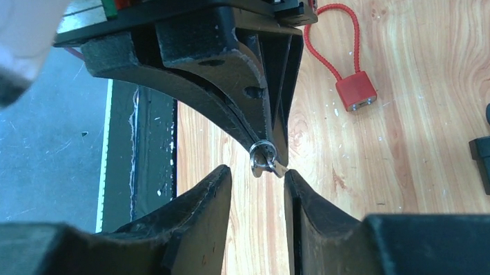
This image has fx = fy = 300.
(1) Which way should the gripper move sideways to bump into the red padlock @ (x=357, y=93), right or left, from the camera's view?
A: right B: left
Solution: A
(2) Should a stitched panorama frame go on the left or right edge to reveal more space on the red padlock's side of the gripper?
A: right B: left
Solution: A
